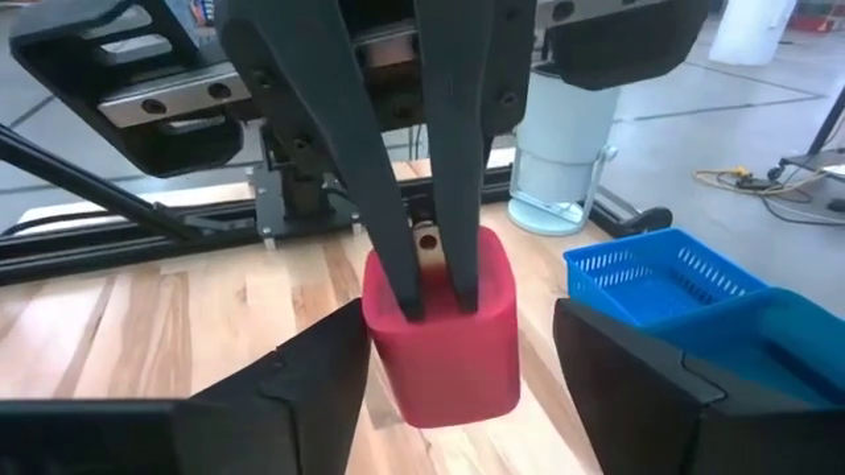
How much does the wrist need to advance for the fingertips to be even with the small blue basket located at x=647, y=277?
=> 33.2 cm ahead.
left/right distance from the fingertips to the small blue basket located at x=647, y=277
=> Close to 23.6 cm to the right.
